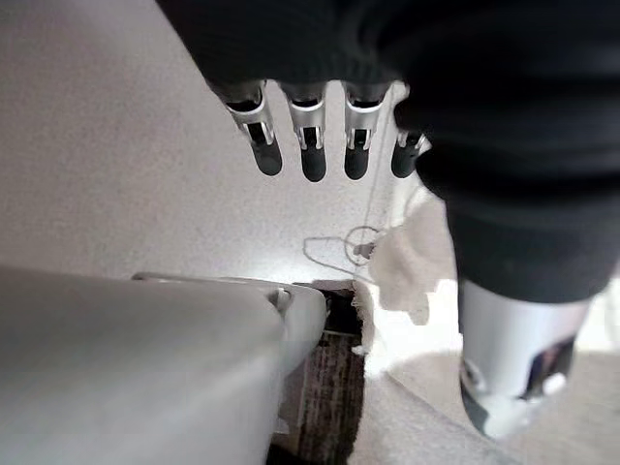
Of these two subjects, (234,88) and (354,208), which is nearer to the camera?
(234,88)

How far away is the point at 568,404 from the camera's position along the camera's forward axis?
0.162 metres

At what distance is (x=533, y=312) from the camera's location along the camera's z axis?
0.067m

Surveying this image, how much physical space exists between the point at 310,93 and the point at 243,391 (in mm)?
113

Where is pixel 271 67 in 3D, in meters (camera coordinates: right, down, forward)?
(-0.011, -0.044, 0.074)

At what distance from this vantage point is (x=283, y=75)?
2.99 inches

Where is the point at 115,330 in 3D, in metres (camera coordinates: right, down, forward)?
(-0.047, 0.019, 0.072)

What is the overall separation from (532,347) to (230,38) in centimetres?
10.0

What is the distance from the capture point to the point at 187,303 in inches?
3.65

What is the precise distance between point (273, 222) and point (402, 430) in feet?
1.276

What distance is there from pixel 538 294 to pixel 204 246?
1.776ft

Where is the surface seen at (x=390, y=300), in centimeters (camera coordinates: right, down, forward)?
(6.8, 4.7, 27.9)

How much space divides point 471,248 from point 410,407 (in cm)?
20.3

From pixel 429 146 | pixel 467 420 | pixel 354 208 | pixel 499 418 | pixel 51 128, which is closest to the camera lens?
pixel 429 146

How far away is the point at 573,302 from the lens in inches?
2.47

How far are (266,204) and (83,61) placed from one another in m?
0.564

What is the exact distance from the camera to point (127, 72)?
0.650m

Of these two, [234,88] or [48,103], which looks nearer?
[234,88]

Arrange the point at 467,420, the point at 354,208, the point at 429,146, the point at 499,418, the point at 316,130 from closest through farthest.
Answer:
the point at 429,146 → the point at 499,418 → the point at 316,130 → the point at 467,420 → the point at 354,208

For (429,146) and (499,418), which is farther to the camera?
(499,418)

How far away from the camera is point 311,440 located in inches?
16.98

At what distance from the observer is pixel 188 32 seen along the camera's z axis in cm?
7.1

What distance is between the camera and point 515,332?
0.235ft
